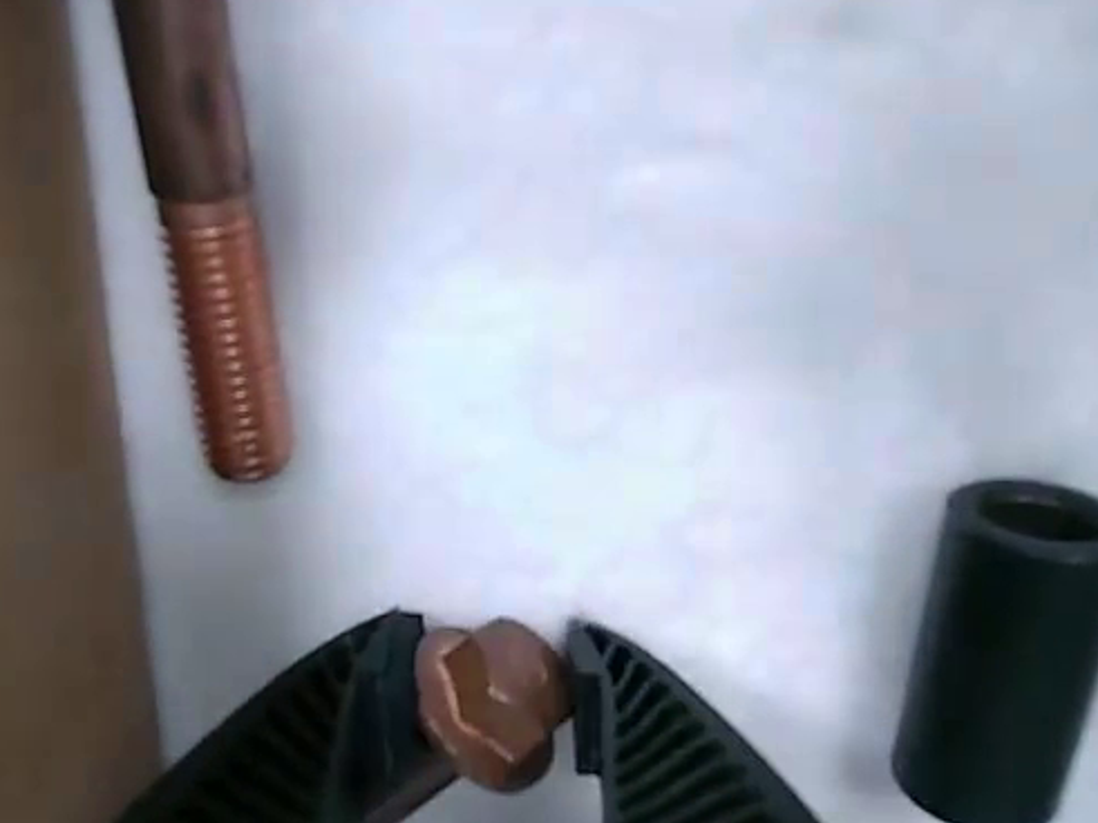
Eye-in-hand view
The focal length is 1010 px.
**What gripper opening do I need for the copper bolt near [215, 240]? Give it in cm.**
1.0 centimetres.

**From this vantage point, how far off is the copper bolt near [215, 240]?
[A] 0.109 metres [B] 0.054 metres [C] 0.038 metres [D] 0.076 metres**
A

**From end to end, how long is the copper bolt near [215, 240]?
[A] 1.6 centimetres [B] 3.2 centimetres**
B

